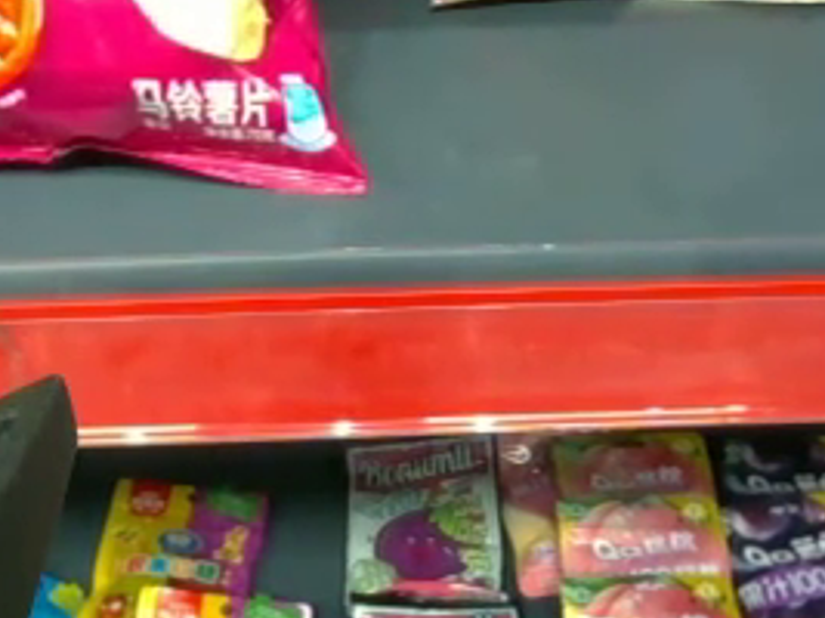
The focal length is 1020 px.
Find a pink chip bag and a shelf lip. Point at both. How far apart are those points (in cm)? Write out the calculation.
Pink chip bag: at (72, 16), depth: about 26.1 cm
Shelf lip: at (313, 363), depth: about 26.5 cm
Difference across the image: about 10.9 cm
Depth difference = 26.5 - 26.1 = 0.4 cm
Total distance = sqrt(difference across the image^2 + depth difference^2) = sqrt(10.9^2 + 0.4^2) = 10.9 cm
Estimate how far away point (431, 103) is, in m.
0.323
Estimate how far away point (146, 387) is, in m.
0.269
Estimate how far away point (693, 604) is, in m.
0.657
